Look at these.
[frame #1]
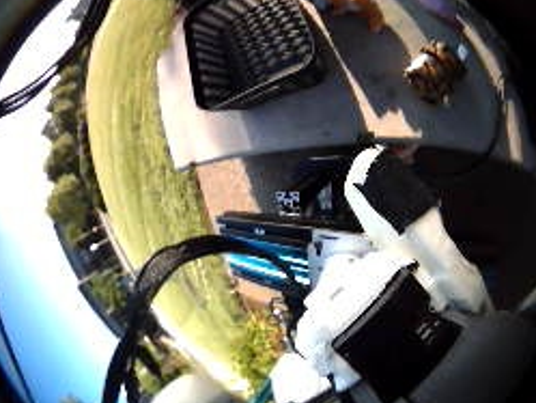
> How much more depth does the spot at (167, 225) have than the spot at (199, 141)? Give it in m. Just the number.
1.701
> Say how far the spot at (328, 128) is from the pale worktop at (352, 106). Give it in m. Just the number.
0.076
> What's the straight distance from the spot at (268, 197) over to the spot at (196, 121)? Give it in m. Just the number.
0.726
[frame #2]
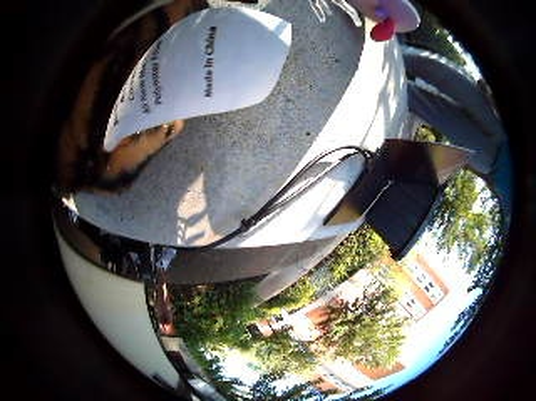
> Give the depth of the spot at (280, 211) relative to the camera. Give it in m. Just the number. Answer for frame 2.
0.178
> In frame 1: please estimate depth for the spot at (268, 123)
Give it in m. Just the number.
0.438
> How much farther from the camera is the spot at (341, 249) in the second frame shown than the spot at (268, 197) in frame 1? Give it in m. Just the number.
2.599
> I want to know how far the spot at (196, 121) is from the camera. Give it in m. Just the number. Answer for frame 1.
0.559
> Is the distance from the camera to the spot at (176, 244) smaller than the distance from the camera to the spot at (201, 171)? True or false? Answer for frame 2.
False
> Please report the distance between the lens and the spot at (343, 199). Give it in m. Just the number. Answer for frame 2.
0.259
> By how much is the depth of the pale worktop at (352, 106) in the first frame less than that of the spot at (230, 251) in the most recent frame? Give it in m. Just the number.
0.676
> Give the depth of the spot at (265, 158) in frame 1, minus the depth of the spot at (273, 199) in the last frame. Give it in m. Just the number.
0.946
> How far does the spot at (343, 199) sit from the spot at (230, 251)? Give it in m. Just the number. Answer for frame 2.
1.097
